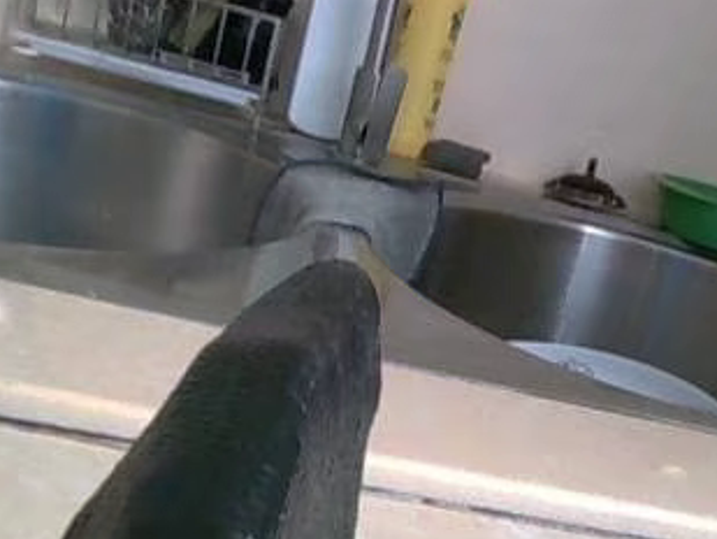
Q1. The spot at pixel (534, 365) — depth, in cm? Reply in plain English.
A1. The spot at pixel (534, 365) lies at roughly 39.4 centimeters from the camera.

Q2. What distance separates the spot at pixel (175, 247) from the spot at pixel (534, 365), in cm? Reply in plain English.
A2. A straight line from the spot at pixel (175, 247) to the spot at pixel (534, 365) would be 42.5 centimeters long.

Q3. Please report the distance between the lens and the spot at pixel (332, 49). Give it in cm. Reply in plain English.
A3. The spot at pixel (332, 49) is at a depth of 77.6 centimeters.

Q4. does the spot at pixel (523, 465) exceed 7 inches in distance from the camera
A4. yes

